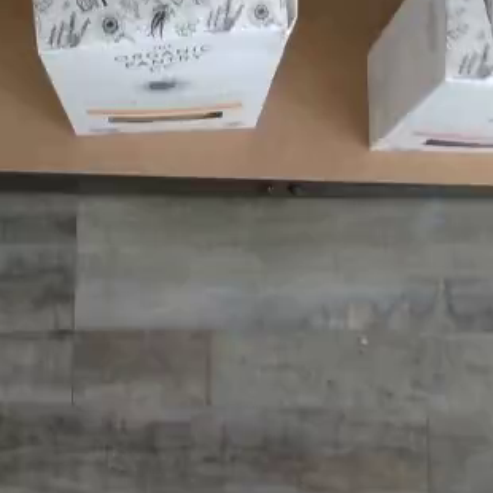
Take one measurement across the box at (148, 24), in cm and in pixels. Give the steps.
Real size: about 12.1 cm
Endpoints: (37, 31), (295, 17)
Apparent size = sqrt((295 - 37)^2 + (31 - 17)^2) = 258 px
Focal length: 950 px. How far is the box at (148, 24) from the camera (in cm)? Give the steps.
Depth = focal length * real size / apparent size = 950 * 12.1 / 258 = 44.6 cm
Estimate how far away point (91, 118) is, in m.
0.583
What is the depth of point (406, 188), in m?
0.647
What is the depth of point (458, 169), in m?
0.618
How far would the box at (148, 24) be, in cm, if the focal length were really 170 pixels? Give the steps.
Depth = focal length * real size / apparent size = 170 * 12.1 / 258 = 8.0 cm
